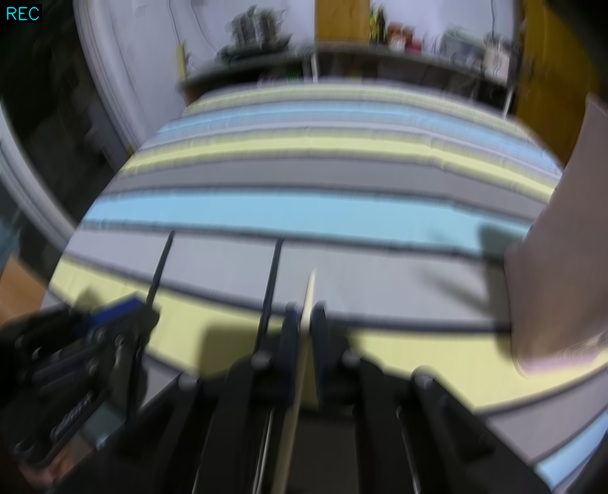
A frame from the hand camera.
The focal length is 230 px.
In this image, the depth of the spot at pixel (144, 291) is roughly 15 centimetres.
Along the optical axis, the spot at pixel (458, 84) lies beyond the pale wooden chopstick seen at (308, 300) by 72 centimetres.
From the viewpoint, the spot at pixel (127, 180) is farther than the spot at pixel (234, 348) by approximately 13 centimetres.
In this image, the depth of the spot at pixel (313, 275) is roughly 14 centimetres.
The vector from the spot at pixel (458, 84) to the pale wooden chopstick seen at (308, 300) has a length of 156 centimetres.
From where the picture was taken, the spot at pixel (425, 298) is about 12 centimetres away.
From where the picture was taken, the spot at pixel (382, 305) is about 13 centimetres away.
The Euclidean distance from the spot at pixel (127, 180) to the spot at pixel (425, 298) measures 38 centimetres.
